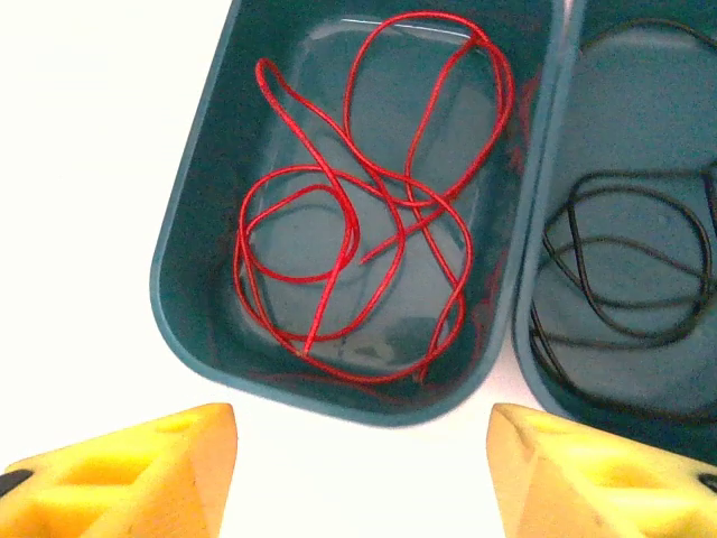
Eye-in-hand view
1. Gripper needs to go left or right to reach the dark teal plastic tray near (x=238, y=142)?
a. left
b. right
a.
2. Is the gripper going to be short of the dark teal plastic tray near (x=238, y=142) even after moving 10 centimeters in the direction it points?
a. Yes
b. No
a.
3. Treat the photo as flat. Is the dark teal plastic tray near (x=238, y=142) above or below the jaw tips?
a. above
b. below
a.
